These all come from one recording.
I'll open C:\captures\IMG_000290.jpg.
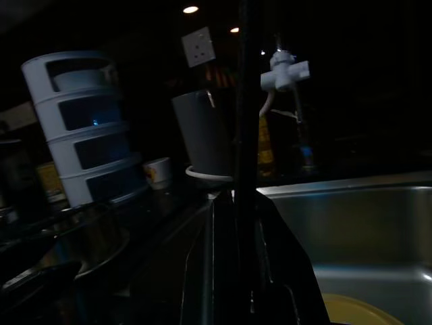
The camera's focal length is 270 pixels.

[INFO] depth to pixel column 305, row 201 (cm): 54.6
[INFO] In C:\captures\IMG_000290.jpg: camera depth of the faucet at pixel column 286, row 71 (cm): 41.9
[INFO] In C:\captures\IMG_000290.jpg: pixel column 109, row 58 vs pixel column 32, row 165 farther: pixel column 32, row 165
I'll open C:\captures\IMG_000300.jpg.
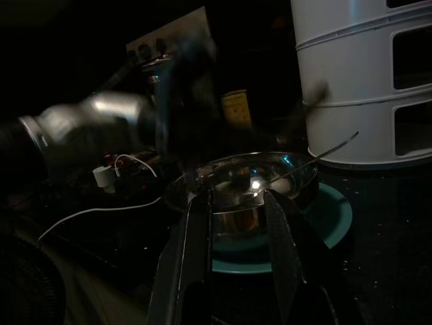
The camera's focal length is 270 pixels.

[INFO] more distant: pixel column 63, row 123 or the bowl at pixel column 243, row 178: bowl at pixel column 243, row 178
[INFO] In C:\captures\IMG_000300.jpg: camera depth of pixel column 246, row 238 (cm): 23.4
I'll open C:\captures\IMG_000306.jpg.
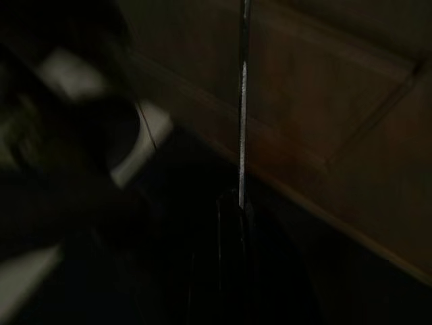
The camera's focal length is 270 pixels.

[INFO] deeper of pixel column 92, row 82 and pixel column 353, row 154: pixel column 92, row 82
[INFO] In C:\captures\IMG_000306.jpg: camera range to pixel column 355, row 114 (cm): 31.7
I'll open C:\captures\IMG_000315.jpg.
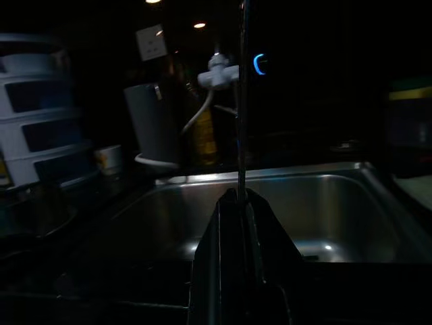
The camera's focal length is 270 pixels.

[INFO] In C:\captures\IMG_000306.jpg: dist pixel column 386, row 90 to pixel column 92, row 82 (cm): 86.0
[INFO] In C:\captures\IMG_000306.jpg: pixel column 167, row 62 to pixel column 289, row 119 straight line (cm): 25.0
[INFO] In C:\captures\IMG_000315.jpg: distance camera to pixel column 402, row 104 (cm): 55.6
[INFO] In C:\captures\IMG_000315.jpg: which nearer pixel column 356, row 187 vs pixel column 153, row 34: pixel column 356, row 187
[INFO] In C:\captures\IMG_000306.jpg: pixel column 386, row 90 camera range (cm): 26.8
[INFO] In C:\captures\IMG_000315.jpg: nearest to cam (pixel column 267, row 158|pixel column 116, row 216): pixel column 116, row 216
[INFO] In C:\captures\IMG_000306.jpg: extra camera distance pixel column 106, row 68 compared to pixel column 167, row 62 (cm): 32.4
